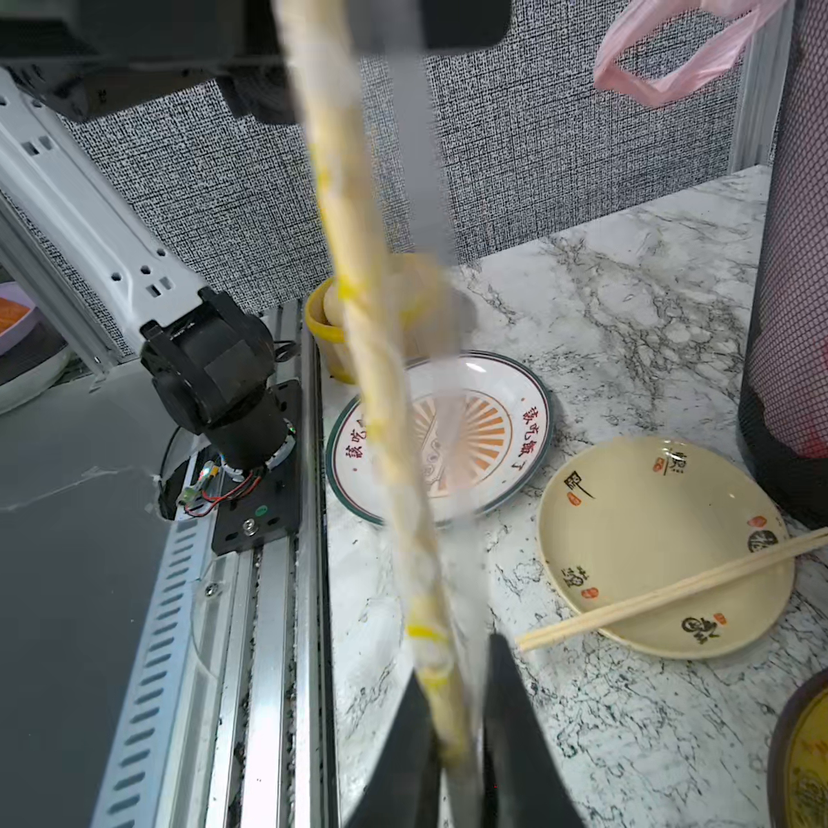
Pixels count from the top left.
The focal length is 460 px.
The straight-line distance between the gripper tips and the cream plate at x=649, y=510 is 27.6cm.
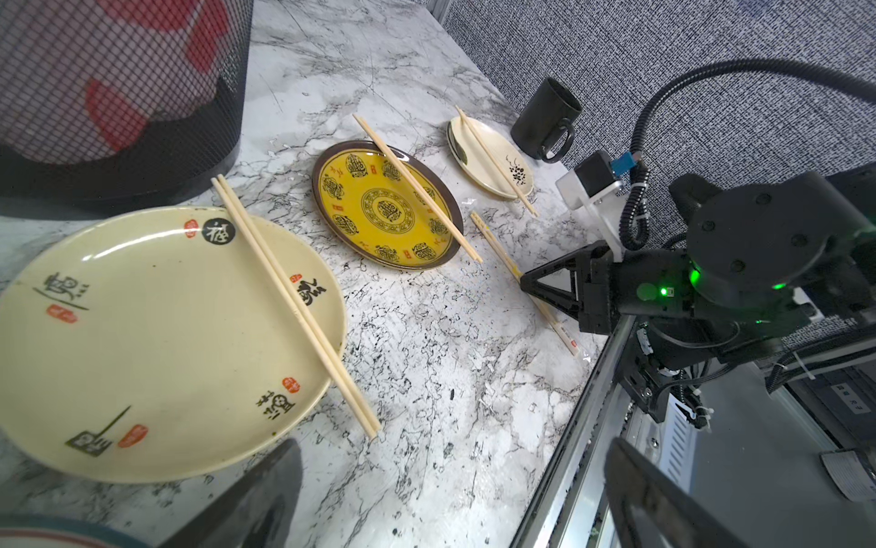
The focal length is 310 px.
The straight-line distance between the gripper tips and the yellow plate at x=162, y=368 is 16.2cm.
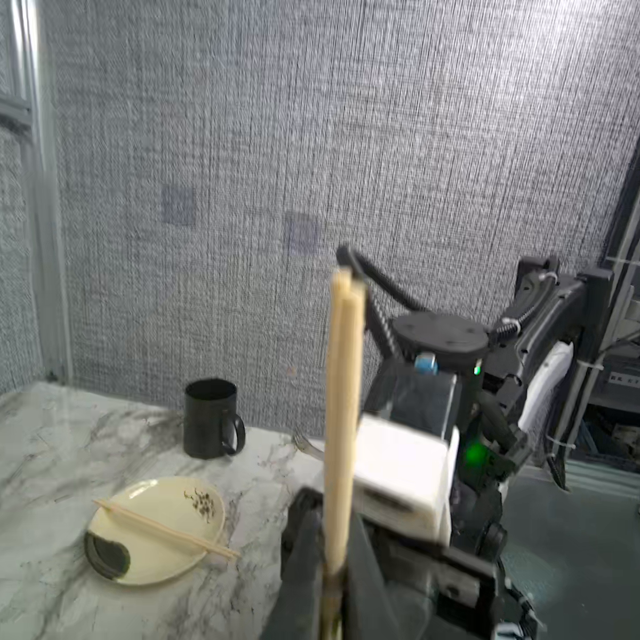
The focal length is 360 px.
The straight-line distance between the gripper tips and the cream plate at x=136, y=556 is 39.5cm.
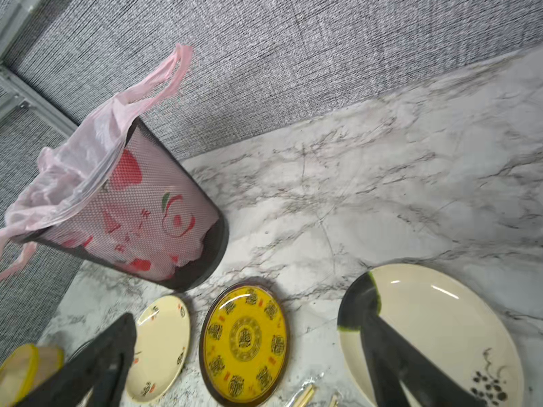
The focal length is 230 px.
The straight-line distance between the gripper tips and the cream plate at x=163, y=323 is 41.8cm.
